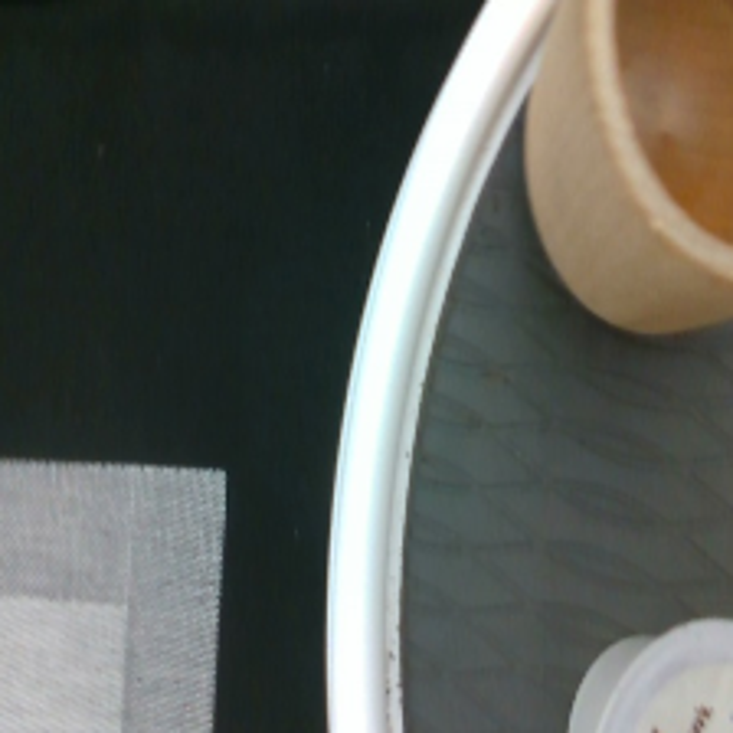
- How far is pixel (188, 70) from where the picture was taken? In millimeters, please. Roughly is fine.
- Depth: 394 mm.
- Pixel (469, 83) or pixel (53, 495): which one is nearer the camera?
- The nearer one is pixel (469, 83).
- Is pixel (243, 649) nearer to the point the photo was taken from than pixel (381, 436)?
- No
- From where this photo was taken, how far away is pixel (1, 656)? In millimeters, please. Roughly is fine.
- I'd estimate 373 mm.
- Looking at this photo, what's the depth of pixel (652, 57)? In millimeters, please. Roughly is fine.
- The camera is 185 mm from pixel (652, 57).
- Let me check the distance from pixel (381, 436) to pixel (53, 495). In millimeters, please. Roughly is fine.
- About 244 mm.
